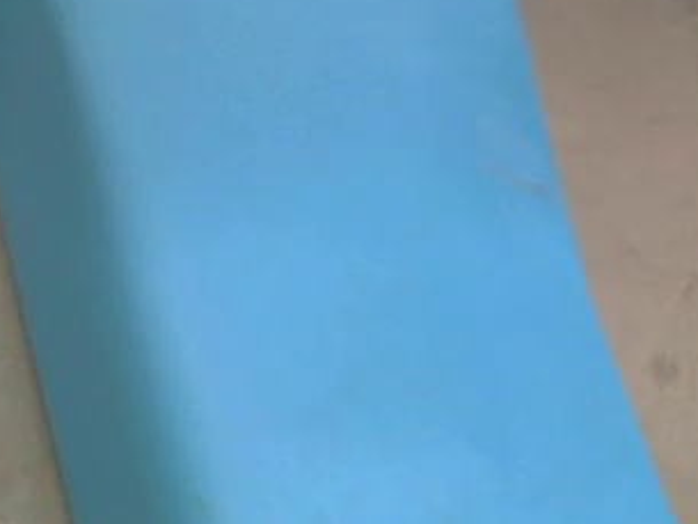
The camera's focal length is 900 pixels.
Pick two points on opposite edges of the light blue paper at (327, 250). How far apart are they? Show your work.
Physical size ≈ 15.8 cm
Edge pixels: (27, 331), (560, 188)
Size in pixels = √((560 - 27)² + (331 - 188)²) = 552 px
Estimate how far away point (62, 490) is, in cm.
23.8
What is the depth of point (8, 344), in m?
0.235
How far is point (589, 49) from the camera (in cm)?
43.6
